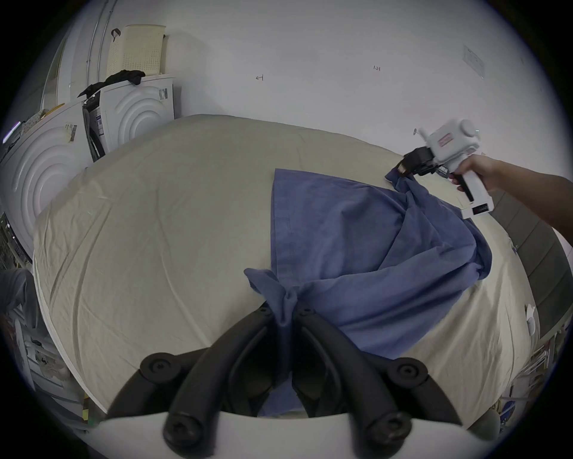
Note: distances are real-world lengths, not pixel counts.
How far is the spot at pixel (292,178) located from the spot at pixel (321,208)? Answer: Around 9.3 centimeters.
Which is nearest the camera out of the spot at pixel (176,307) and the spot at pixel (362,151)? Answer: The spot at pixel (176,307).
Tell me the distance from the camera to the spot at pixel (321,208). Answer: Around 25.0 centimeters.
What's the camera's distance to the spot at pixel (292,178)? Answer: Around 30.5 centimeters.
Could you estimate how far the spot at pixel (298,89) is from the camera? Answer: Around 73.9 centimeters.
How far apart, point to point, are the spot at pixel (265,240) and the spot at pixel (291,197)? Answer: Around 9.6 centimeters.
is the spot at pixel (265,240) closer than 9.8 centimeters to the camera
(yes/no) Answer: No.
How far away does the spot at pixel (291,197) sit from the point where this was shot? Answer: Around 26.4 centimeters.
